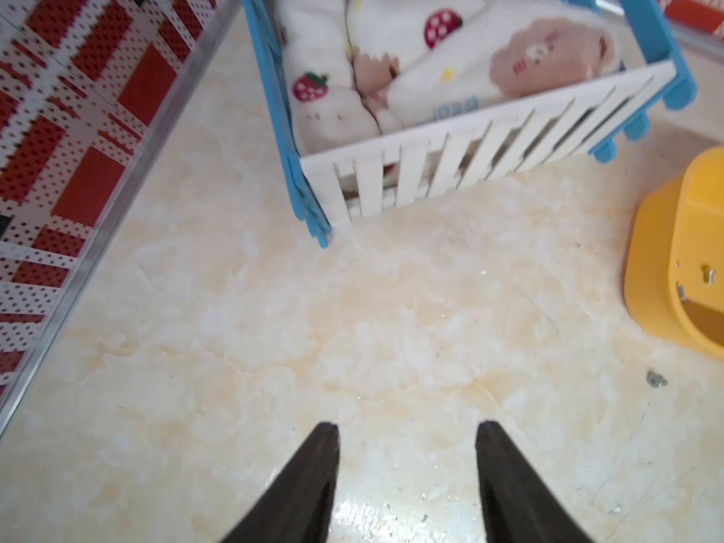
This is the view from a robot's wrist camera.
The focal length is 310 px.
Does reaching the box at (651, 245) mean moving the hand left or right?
Right.
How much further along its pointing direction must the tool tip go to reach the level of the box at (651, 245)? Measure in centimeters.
18.0 centimeters.
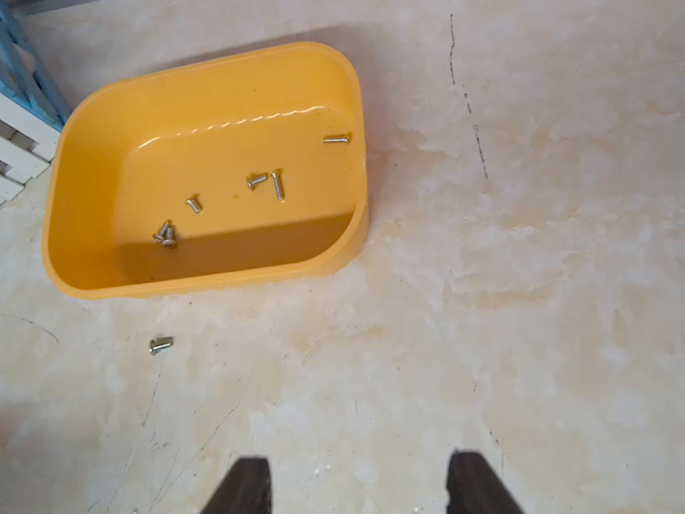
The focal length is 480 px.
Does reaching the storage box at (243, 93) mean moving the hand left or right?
Left.
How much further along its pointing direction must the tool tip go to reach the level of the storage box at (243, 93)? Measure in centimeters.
33.3 centimeters.
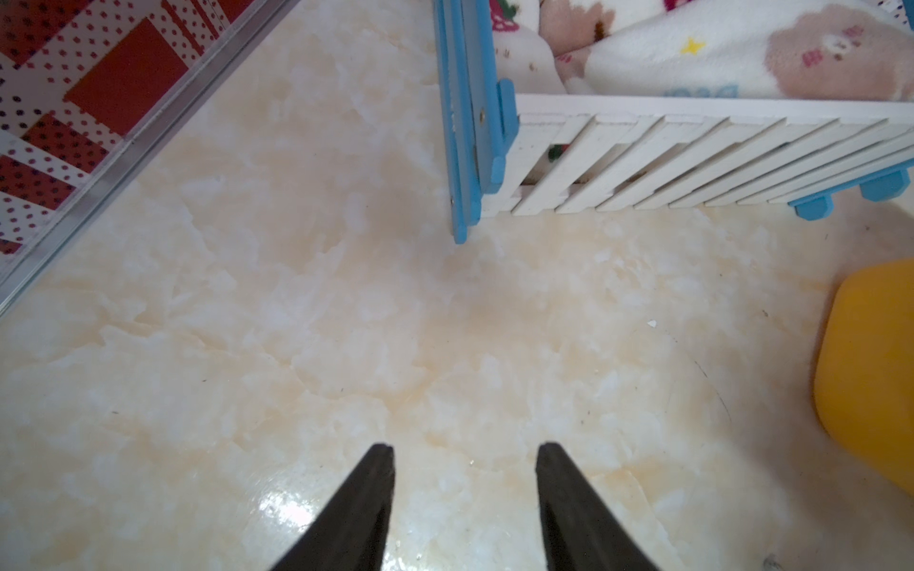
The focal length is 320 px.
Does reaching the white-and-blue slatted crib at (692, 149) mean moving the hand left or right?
Right.
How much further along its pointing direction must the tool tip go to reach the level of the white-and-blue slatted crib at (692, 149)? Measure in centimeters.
10.6 centimeters.
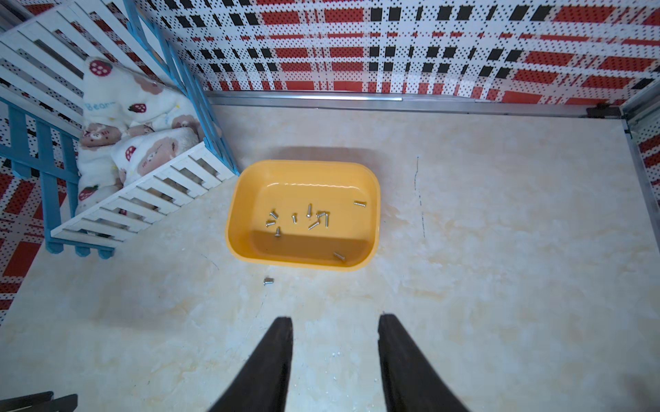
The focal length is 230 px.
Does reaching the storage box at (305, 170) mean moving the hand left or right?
Left.
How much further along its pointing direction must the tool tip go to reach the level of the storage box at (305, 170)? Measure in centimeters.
33.2 centimeters.
